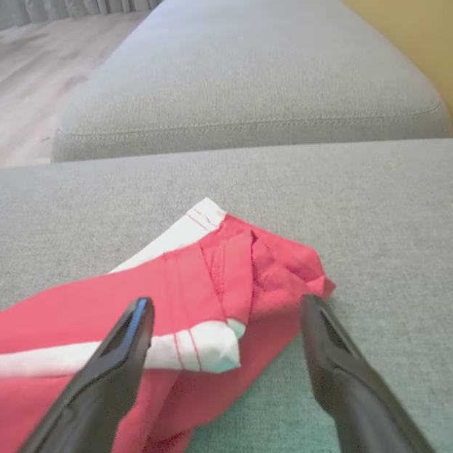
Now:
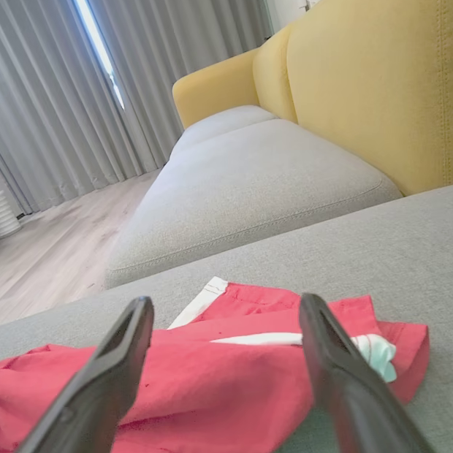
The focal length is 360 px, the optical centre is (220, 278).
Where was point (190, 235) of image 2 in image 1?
[177, 111]
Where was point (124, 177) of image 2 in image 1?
[107, 10]
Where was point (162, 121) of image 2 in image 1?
out of view
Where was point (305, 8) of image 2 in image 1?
out of view
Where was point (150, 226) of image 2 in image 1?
[125, 83]
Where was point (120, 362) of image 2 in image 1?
on the gripper
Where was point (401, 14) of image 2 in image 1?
out of view
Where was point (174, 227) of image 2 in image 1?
[158, 94]
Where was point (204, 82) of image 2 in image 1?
out of view
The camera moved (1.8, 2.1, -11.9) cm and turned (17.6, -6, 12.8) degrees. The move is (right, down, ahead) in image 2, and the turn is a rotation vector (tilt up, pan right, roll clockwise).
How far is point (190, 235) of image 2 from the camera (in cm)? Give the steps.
Match in image 1: (177, 111)
Lens distortion: small
Corrected for the turn = (177, 111) rotated by (-17.6, 6, -12.8) degrees = (196, 240)
Disparity in x = 196 − 190 = 6 px, too small to triangulate
Depth by eye ≈ 62.5 cm
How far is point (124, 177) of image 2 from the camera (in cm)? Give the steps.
Match in image 1: (107, 10)
Lens distortion: too large to triangulate
Depth by eye ≈ 370.9 cm
